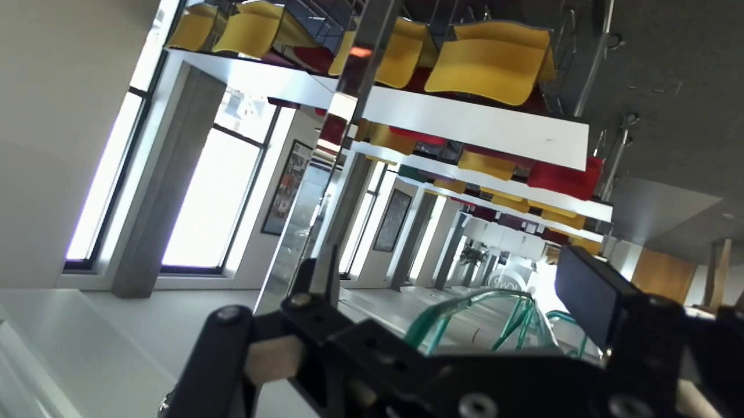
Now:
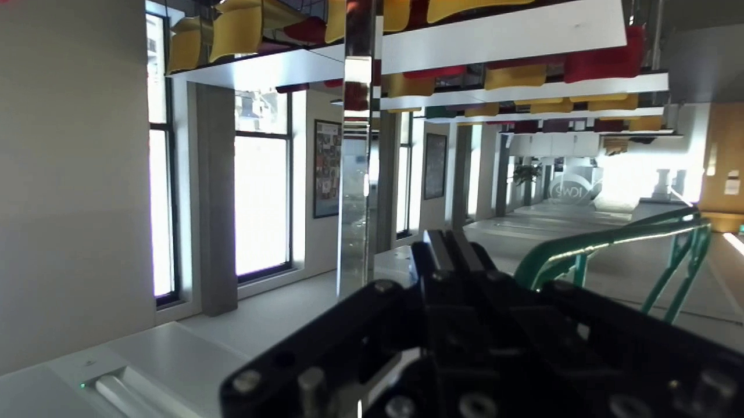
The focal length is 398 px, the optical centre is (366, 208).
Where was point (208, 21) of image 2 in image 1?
[225, 14]
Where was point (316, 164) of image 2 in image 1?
[281, 181]
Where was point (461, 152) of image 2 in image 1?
[420, 217]
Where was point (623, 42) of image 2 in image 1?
[583, 167]
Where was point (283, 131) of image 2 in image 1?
[260, 140]
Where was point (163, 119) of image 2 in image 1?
[145, 87]
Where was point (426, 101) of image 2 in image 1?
[402, 159]
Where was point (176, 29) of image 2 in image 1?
[191, 10]
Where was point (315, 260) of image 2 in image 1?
[247, 274]
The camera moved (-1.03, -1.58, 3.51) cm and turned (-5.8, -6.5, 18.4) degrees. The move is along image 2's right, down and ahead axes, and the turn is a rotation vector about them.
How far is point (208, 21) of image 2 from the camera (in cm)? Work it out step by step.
In image 1: (225, 14)
Lens distortion: small
With the camera's turn undone = (225, 14) rotated by (5.8, 6.5, -18.4) degrees = (208, 21)
Shift in x = 208 - 208 = 0 px, too small to triangulate
Depth by eye: about 271.5 cm
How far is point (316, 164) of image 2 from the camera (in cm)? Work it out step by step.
In image 1: (281, 181)
Lens distortion: small
With the camera's turn undone = (281, 181) rotated by (5.8, 6.5, -18.4) degrees = (316, 163)
Shift in y = 163 - 164 = -1 px, too small to triangulate
Depth by eye: about 499.5 cm
